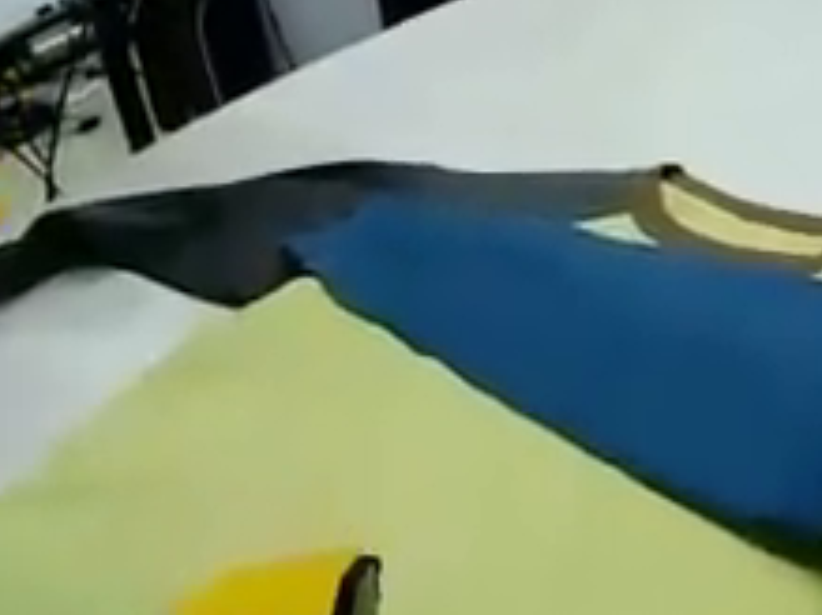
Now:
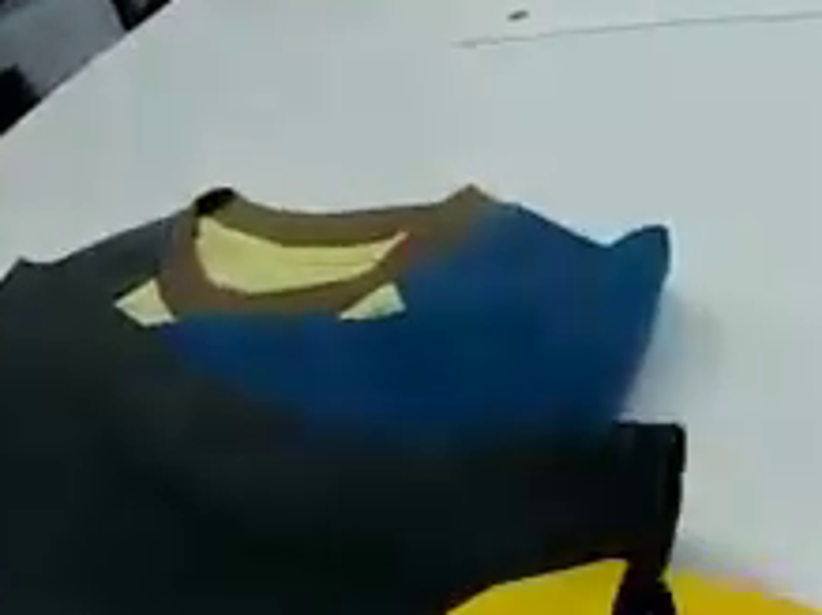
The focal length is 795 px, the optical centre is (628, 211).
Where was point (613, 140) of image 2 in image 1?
out of view
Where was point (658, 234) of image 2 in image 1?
out of view
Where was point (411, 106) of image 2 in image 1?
[810, 148]
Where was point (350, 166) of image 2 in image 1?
[776, 178]
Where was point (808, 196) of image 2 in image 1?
out of view
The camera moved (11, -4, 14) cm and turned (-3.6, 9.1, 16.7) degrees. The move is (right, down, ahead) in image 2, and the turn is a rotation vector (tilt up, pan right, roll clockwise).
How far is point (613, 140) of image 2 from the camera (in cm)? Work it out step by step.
Same point in image 1: out of view, so can't triangulate
Depth by eye ≈ 27.5 cm
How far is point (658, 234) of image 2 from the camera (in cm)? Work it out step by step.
Same point in image 1: out of view, so can't triangulate
Depth by eye ≈ 18.5 cm
